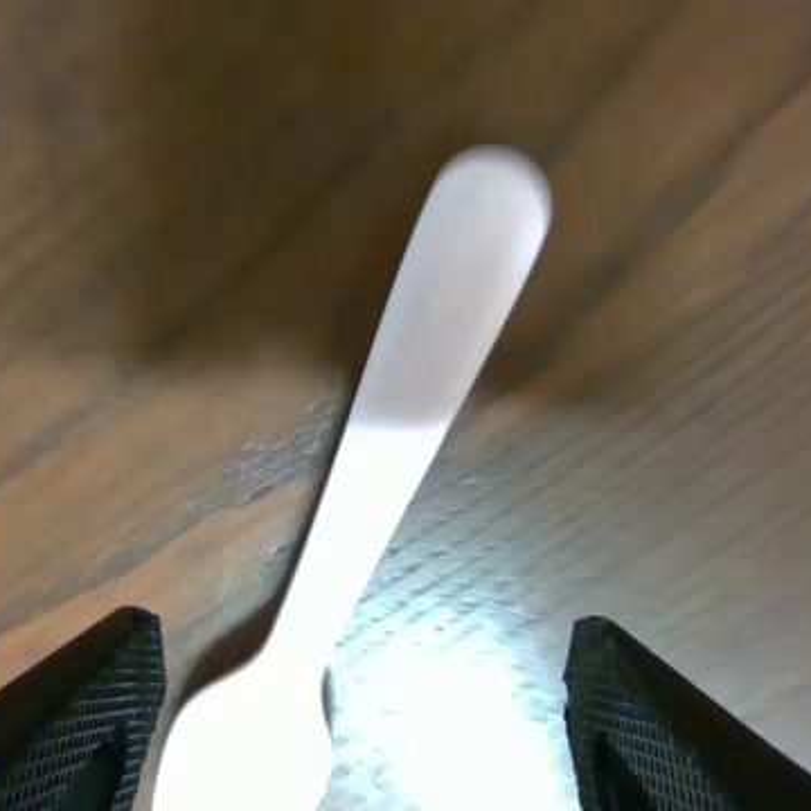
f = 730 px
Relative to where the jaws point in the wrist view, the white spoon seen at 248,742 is 2.5 in down.
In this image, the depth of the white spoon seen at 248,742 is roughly 6.2 in.
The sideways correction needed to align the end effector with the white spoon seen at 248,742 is 1.0 in left.
